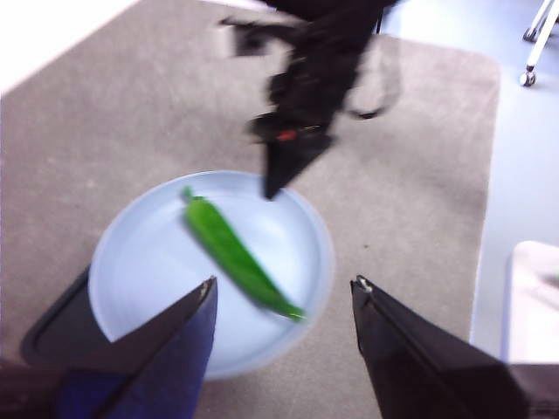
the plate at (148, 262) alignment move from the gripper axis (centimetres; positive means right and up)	-12.5, -9.9
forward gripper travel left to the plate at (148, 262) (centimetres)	21.4
